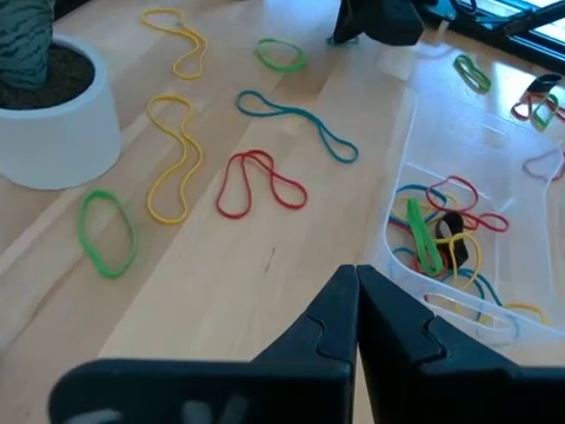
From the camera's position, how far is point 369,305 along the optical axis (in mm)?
80

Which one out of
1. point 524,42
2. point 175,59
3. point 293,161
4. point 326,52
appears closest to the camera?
point 293,161

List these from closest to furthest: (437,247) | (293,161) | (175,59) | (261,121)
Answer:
(437,247) < (293,161) < (261,121) < (175,59)

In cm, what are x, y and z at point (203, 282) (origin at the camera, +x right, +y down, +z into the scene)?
(-5.7, 5.1, 28.0)

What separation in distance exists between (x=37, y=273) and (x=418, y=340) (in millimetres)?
276

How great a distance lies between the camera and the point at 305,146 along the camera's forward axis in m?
0.379

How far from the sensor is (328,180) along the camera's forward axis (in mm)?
358

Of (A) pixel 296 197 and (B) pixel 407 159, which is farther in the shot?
(B) pixel 407 159

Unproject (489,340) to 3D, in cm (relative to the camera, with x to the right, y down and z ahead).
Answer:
(15.8, 9.9, 27.8)

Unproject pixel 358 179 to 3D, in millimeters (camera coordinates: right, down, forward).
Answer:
(74, -31, 365)

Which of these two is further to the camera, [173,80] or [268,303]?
[173,80]

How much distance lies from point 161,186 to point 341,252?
6.25 inches

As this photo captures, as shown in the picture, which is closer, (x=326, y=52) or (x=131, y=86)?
(x=131, y=86)

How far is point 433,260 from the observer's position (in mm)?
304

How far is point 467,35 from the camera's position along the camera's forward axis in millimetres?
587

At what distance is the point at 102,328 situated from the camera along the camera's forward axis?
0.823ft

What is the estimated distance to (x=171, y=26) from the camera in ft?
1.496

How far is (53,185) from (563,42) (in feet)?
2.433

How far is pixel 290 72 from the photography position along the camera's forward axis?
446 millimetres

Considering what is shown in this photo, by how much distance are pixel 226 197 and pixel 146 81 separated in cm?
16.2

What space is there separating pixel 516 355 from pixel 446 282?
0.076 metres

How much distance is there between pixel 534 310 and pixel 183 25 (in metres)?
0.478

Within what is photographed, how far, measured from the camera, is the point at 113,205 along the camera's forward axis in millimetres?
304
